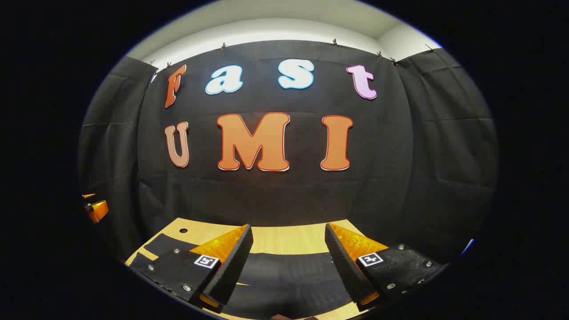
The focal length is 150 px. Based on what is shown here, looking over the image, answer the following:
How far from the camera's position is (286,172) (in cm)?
63.3

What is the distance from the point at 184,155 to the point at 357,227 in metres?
1.097

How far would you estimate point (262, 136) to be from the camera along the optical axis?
0.592 m

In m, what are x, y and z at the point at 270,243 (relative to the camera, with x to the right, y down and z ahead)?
(-0.069, 0.415, 0.560)

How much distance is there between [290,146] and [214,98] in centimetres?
45.4

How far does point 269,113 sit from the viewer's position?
22.81 inches

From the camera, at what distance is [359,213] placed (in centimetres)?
70.8

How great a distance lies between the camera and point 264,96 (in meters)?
0.571

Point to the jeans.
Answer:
(289,275)

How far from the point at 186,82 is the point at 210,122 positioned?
1.188ft

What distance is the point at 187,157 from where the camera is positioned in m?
0.611

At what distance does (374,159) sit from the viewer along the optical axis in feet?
2.112

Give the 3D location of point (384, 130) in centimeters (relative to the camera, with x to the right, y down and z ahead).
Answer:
(53.9, -20.6, 62.4)

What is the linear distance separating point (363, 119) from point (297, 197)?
0.552m

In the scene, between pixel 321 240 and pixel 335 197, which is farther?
pixel 335 197

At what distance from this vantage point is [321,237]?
59.3 centimetres
